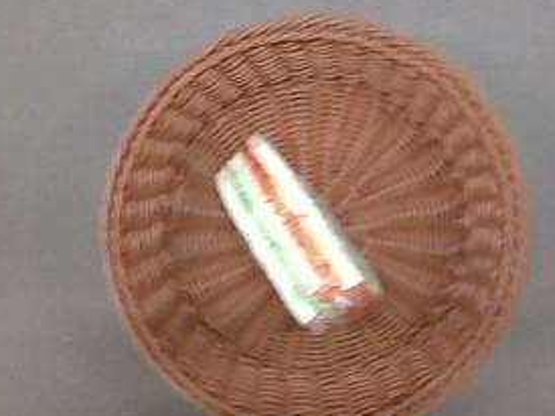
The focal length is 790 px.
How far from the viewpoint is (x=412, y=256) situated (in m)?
0.580

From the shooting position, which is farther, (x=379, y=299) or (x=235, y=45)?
(x=379, y=299)

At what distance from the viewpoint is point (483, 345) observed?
0.537 meters

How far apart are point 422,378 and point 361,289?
0.394 ft

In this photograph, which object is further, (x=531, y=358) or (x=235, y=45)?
(x=531, y=358)

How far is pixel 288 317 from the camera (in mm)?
588

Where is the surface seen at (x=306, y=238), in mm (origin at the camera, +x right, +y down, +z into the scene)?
(18, 19, 487)

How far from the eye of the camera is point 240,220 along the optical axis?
1.715 feet

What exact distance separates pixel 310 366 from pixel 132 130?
0.216 meters

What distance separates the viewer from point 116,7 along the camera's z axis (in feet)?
1.933

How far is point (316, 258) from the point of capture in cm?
48.0

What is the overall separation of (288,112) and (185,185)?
93 millimetres

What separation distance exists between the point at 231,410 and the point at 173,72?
0.239 metres

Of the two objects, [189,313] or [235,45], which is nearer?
[235,45]

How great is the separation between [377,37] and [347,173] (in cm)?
10.3

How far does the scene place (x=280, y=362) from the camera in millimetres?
589

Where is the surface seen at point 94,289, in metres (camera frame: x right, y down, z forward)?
(-0.140, 0.063, 0.605)

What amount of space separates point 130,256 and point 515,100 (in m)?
0.302

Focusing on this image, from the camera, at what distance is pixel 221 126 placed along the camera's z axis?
0.582 meters

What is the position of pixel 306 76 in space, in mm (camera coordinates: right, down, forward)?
(22, -94, 572)

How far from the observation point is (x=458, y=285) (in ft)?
1.866
